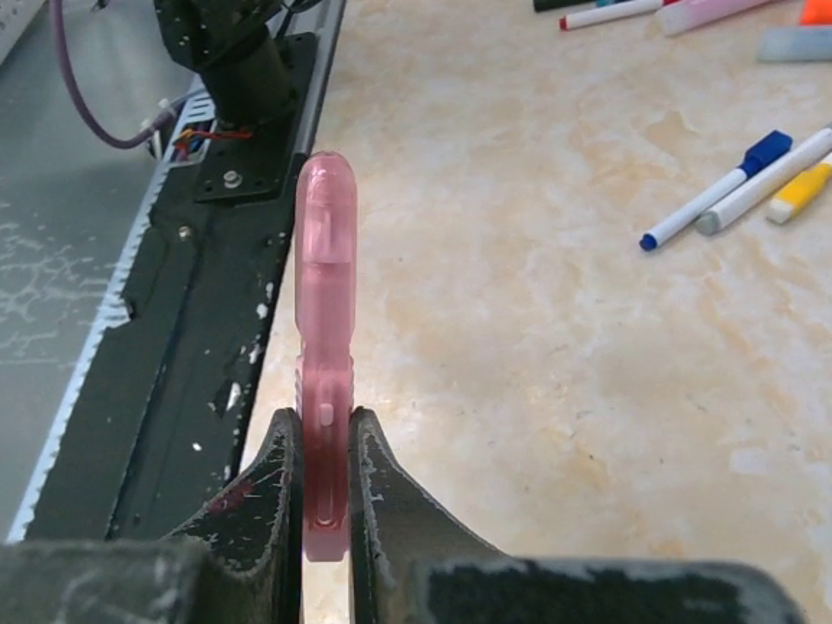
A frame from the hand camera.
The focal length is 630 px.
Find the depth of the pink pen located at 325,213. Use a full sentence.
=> In camera coordinates, the pink pen has a depth of 0.131 meters.
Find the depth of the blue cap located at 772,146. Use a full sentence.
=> In camera coordinates, the blue cap located at 772,146 has a depth of 0.344 meters.
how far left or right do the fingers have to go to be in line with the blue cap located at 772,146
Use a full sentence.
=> Relative to the jaws, the side-to-side position of the blue cap located at 772,146 is 0.239 meters to the right.
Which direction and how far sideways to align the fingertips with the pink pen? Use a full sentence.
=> Relative to the jaws, the side-to-side position of the pink pen is 0.001 meters to the left.
